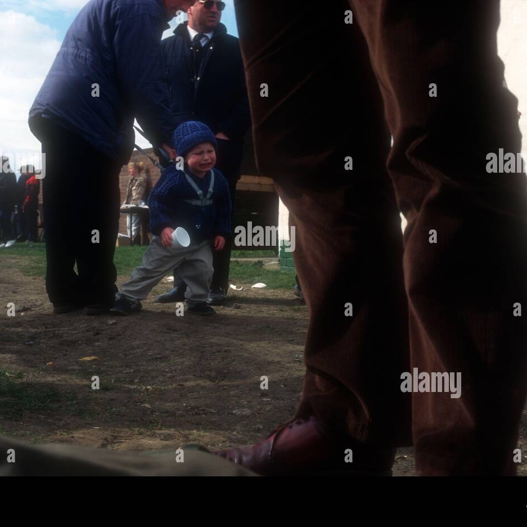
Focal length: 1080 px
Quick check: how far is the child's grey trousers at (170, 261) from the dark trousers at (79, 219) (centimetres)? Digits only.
54

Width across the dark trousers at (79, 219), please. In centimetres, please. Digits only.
38

